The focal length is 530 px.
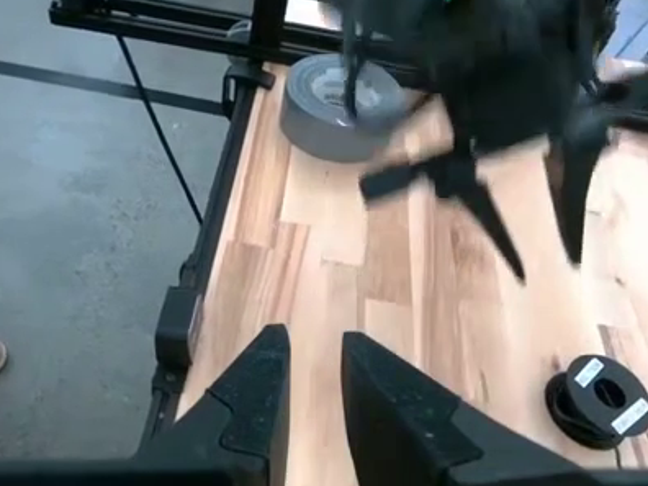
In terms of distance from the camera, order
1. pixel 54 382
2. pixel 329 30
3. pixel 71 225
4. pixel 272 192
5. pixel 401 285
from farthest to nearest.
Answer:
pixel 71 225, pixel 54 382, pixel 329 30, pixel 272 192, pixel 401 285

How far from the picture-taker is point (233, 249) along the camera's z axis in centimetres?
49.1

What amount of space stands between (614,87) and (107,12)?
0.61m

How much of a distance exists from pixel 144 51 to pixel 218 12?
140.5cm

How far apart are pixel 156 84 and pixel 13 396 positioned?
1.18m

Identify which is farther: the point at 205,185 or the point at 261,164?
the point at 205,185

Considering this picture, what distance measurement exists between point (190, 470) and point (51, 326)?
52.87 inches

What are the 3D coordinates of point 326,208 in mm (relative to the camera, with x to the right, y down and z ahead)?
(1, -35, 549)

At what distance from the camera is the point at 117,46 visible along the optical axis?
194.2 centimetres

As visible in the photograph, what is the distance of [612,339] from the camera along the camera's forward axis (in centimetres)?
51.4

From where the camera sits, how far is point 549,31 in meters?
0.27

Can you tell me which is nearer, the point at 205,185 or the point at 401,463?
the point at 401,463

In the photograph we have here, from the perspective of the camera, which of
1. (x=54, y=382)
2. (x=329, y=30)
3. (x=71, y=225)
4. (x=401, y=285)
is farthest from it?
(x=71, y=225)

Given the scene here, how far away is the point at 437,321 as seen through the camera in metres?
0.49

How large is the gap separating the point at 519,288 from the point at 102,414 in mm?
937

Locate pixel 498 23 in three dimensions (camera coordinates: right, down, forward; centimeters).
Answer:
(8.6, -11.0, 27.8)

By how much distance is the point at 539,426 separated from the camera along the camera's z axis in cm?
44.1

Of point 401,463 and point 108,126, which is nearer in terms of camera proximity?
point 401,463

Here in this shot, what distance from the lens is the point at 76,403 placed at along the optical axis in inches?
43.27

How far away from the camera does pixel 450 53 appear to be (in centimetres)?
28.8

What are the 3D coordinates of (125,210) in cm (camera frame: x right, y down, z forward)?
(-56.9, -9.4, 146.5)

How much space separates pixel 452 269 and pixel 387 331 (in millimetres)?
106

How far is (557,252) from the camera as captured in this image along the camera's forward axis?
0.57 metres
